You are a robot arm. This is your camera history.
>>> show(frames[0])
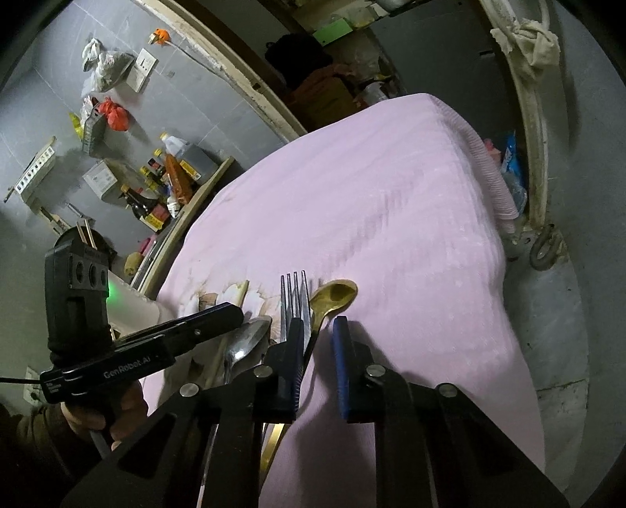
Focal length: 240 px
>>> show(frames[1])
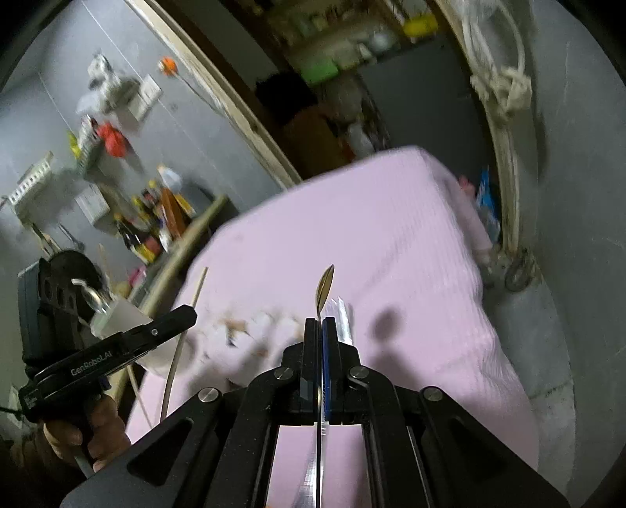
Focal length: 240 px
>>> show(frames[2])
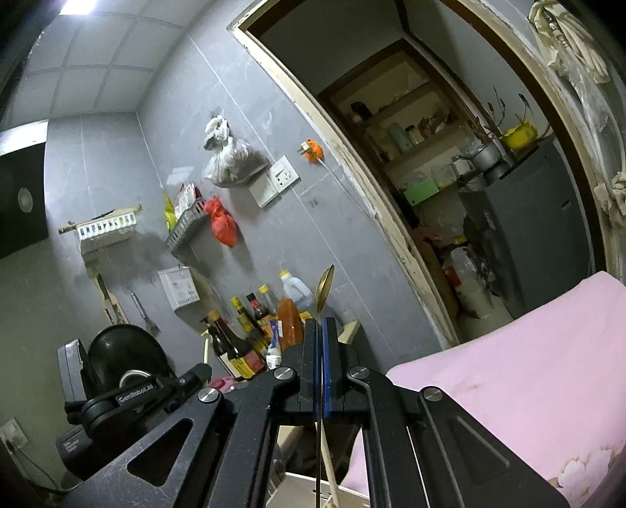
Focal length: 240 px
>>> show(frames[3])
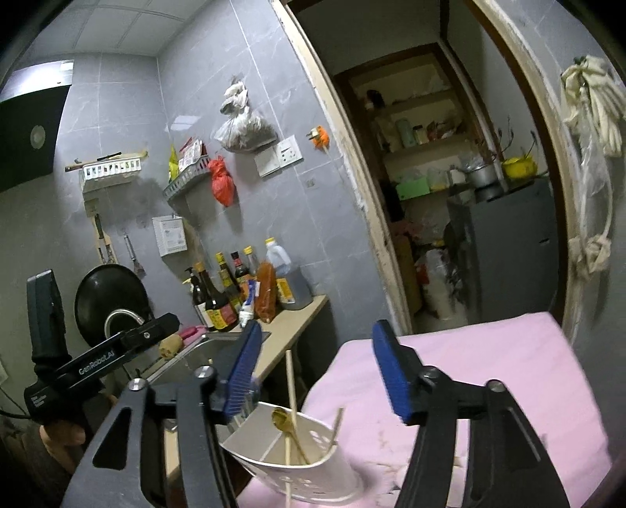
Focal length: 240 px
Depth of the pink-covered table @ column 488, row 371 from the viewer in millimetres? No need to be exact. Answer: about 274 mm
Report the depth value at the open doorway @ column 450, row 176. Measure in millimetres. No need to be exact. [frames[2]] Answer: about 1497 mm
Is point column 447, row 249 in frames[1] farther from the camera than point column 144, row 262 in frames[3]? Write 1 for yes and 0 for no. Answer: 0
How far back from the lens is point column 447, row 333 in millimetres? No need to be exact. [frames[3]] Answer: about 399 mm
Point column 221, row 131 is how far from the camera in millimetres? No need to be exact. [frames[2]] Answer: about 639 mm
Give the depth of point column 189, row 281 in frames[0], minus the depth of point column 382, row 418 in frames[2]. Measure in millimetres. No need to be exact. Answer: 236 mm
